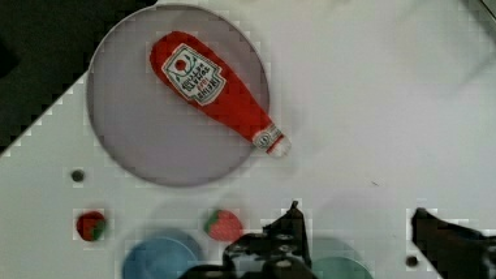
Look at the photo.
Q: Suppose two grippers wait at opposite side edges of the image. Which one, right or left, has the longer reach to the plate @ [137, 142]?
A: right
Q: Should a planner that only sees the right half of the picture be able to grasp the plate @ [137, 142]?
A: no
